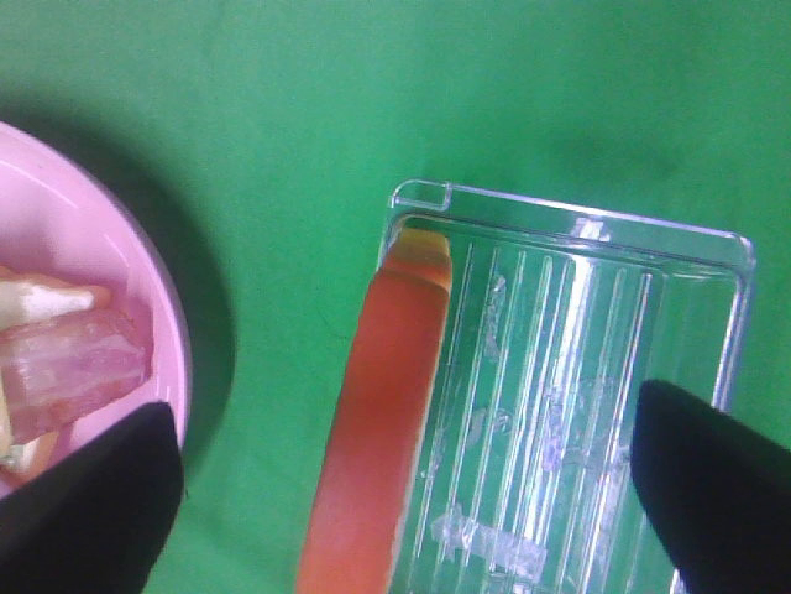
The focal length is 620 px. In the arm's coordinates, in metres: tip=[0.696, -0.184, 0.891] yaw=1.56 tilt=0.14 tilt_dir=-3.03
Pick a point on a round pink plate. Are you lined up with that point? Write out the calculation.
Round pink plate: at (64, 229)
Spot straight below the gripper: (395, 401)
Gap right in the image ~ -0.136 m
Gap up in the image ~ 0.016 m
Image right, in the arm's axes = (cos(yaw), sin(yaw)) = (cos(1.56), sin(1.56)) = (0.011, 1.000)
Image up, in the arm's axes = (-sin(yaw), cos(yaw)) = (-1.000, 0.011)
Move = gap right * image right + gap up * image up = -0.136 * (0.011, 1.000) + 0.016 * (-1.000, 0.011) = (-0.017, -0.136) m
New position = tip + move = (0.696, -0.184) + (-0.017, -0.136) = (0.679, -0.320) m
Length of the move = sqrt((-0.017)**2 + (-0.136)**2) = 0.137 m
Lined up (within 0.02 m)? 0.137 >= 0.02, so no
